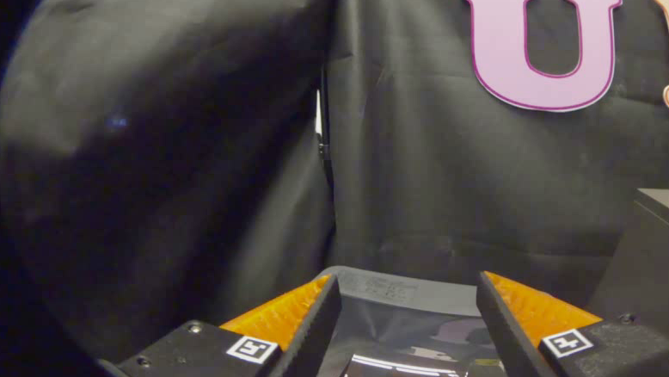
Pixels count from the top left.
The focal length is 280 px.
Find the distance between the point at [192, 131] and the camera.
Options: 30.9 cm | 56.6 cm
30.9 cm
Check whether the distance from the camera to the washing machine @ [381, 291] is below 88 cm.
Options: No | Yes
Yes
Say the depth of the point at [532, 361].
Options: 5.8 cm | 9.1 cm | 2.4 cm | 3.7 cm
5.8 cm
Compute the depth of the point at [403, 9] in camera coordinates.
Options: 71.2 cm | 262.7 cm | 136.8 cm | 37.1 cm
37.1 cm
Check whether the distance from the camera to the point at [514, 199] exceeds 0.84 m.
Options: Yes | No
No
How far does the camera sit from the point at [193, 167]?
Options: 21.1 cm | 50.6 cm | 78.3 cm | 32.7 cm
32.7 cm
